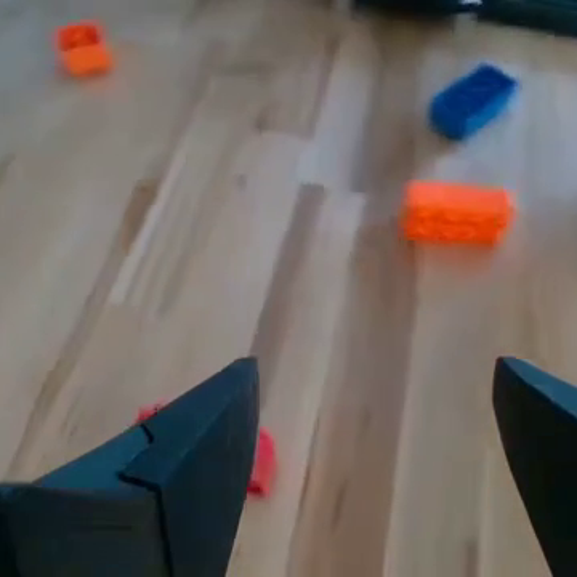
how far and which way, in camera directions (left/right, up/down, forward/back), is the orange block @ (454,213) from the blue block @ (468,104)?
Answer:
2.4 centimeters to the left / 8.6 centimeters down / 5.8 centimeters back
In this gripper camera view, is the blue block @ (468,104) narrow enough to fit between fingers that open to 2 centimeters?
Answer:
No
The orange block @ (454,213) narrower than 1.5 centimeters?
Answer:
No
